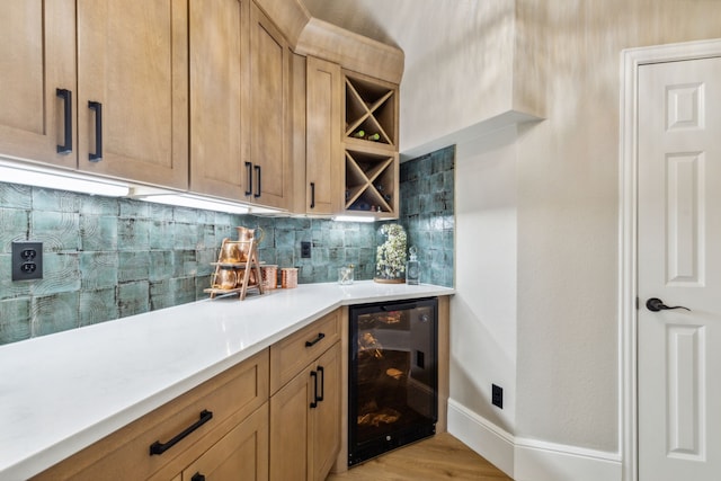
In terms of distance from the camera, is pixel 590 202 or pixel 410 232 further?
pixel 410 232

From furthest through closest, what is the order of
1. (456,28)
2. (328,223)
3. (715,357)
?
1. (328,223)
2. (456,28)
3. (715,357)

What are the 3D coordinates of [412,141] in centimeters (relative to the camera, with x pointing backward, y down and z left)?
(-230, -72, -38)

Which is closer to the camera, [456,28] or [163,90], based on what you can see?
[163,90]

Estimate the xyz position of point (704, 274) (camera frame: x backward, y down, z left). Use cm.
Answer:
(-145, 15, -158)

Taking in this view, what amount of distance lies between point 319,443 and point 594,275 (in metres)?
1.59

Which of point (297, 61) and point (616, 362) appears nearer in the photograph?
point (616, 362)

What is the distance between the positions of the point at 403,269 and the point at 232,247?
4.23ft

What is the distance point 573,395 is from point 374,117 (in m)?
2.18

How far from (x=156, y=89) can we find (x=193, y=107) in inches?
6.4

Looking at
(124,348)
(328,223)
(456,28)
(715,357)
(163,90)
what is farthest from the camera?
(328,223)

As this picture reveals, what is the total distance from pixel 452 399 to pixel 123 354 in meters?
1.99

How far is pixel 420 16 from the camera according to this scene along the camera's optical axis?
2047mm

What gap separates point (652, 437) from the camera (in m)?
1.52

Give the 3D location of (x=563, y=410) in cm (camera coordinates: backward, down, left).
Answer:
(-164, 88, -106)

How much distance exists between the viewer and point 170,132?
1100 mm

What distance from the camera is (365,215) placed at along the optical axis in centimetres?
231

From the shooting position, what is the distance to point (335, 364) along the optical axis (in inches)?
66.9

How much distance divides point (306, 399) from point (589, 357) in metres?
1.42

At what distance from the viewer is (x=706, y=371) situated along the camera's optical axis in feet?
4.74

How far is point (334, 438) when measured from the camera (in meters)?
1.67

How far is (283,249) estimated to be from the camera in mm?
2297

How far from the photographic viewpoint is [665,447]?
4.93ft
